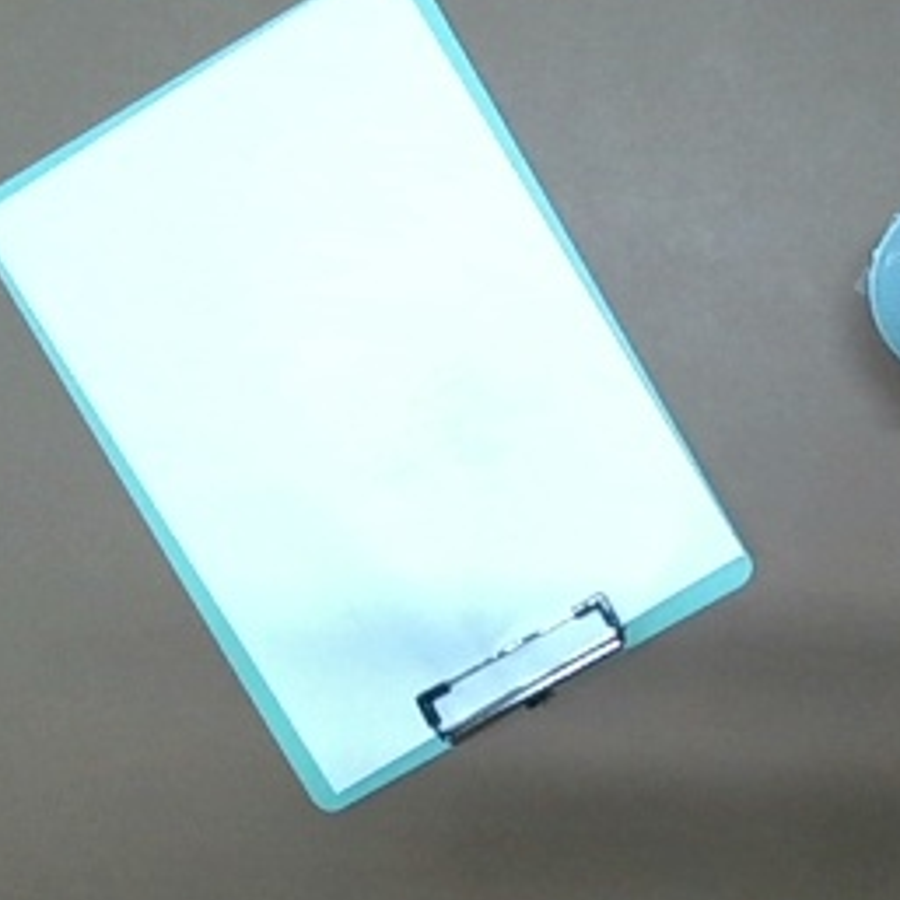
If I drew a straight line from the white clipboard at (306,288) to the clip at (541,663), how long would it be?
19.1 cm
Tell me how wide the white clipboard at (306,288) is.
22.0 cm
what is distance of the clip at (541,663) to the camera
59.0 cm
